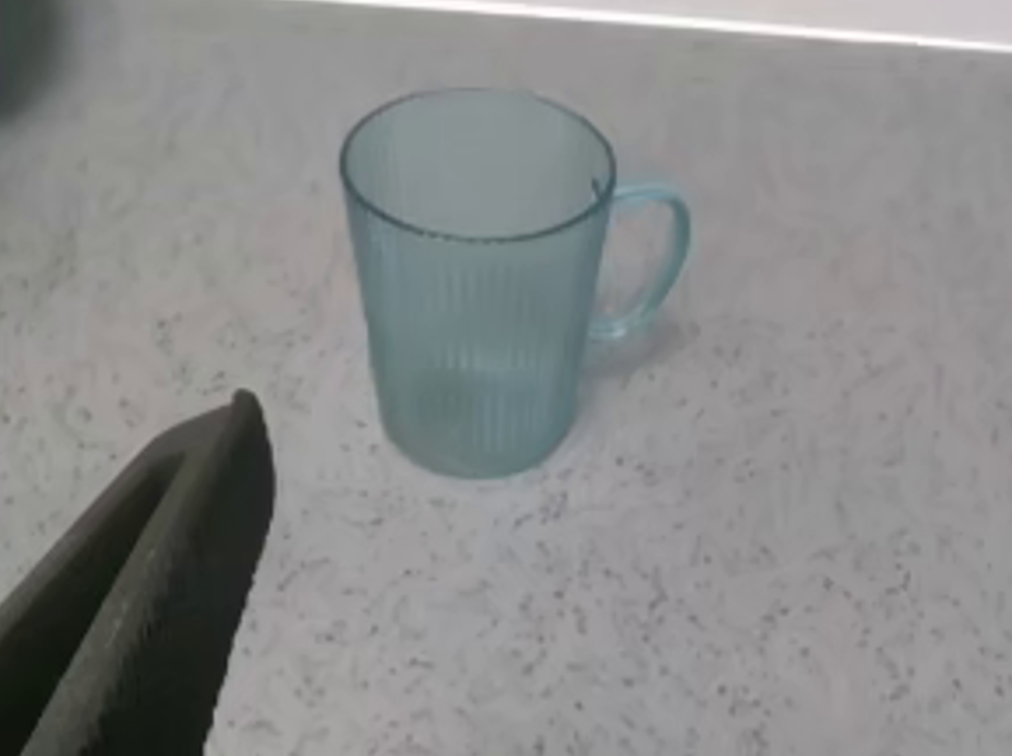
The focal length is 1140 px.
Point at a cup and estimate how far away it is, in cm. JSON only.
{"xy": [488, 278], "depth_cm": 33.1}
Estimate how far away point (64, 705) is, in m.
0.082
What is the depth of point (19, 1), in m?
0.611
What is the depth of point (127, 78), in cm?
56.5
